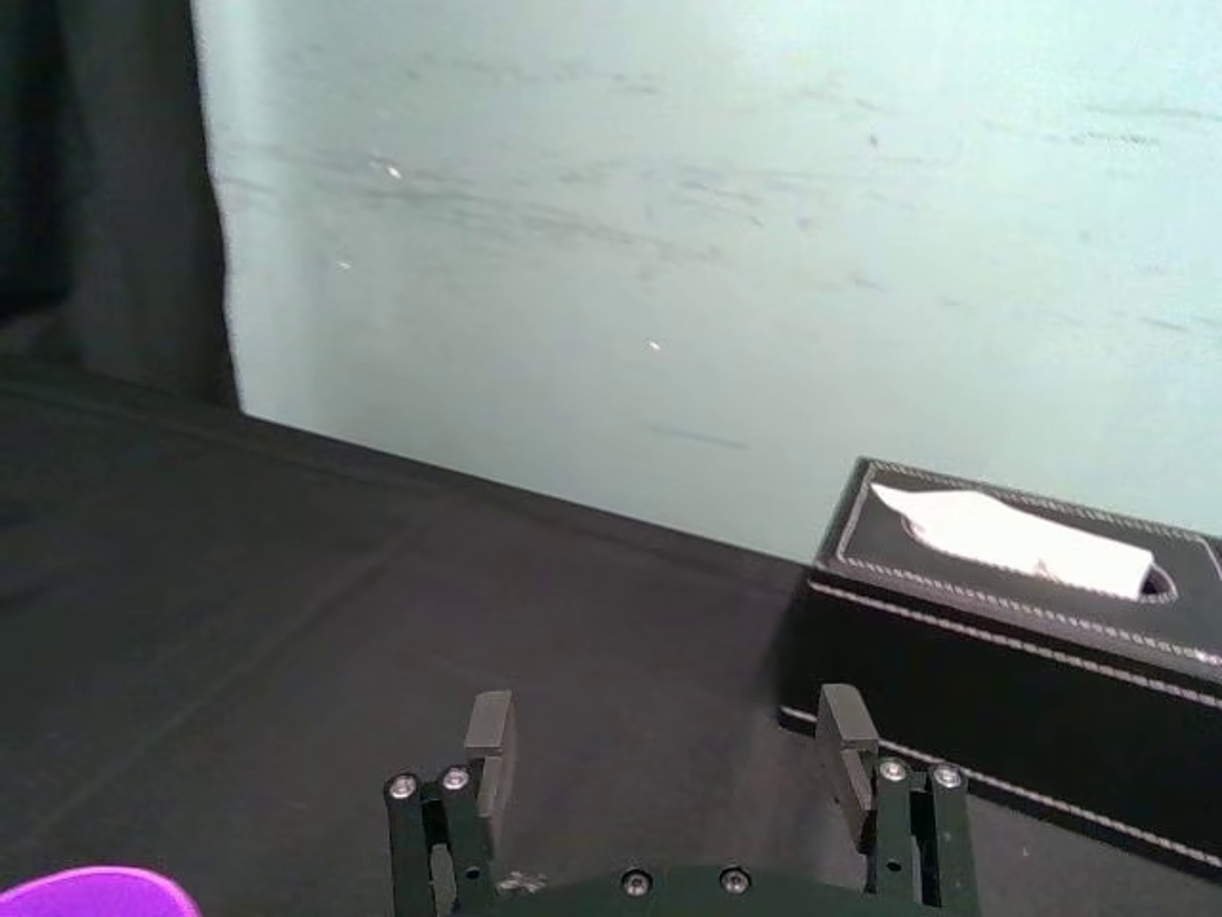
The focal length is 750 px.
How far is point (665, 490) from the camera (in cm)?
83.0
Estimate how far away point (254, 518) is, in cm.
50.7
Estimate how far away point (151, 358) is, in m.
0.85
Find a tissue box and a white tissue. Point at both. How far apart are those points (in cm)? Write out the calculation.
Tissue box: at (1075, 698), depth ~ 29.6 cm
White tissue: at (965, 524), depth ~ 35.1 cm
Gap in the image plane ~ 6.8 cm
Depth gap = 35.1 - 29.6 = 5.5 cm
Total distance = sqrt(gap in the image plane**2 + depth gap**2) = sqrt(6.8**2 + 5.5**2) = 8.7 cm
